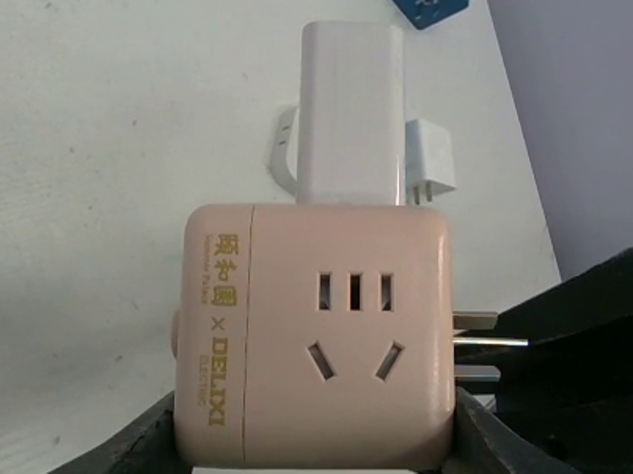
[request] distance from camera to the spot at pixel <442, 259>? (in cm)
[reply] ~12.5 cm.
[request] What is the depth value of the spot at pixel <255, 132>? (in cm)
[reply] ~42.9 cm.
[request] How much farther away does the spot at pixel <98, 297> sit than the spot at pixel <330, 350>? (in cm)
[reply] ~20.3 cm.
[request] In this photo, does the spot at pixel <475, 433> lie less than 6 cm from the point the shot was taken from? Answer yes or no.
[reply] No.
